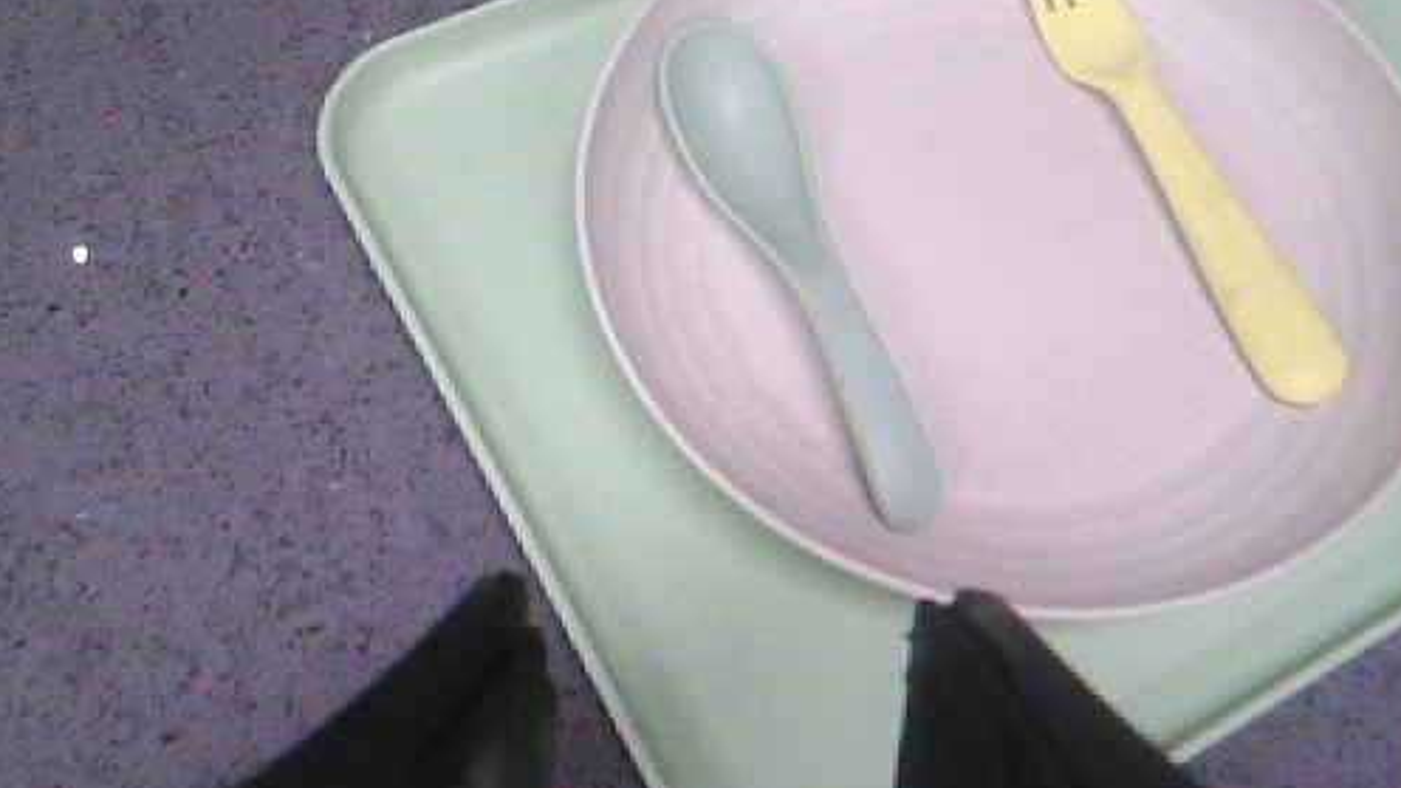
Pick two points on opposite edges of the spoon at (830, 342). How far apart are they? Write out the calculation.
True span ≈ 14.6 cm
Opposite edges: (693, 22), (910, 529)
Apparent span = √((910 − 693)² + (529 − 22)²) = 551 px
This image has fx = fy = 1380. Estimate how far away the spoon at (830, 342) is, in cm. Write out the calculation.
Distance = focal length × true span / apparent span = 1380 × 14.6 / 551 = 36.6 cm
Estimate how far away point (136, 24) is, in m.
0.39
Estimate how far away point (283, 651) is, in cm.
31.6
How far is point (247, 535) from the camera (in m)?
0.33
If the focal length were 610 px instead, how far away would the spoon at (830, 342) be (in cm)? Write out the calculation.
Distance = focal length × true span / apparent span = 610 × 14.6 / 551 = 16.2 cm
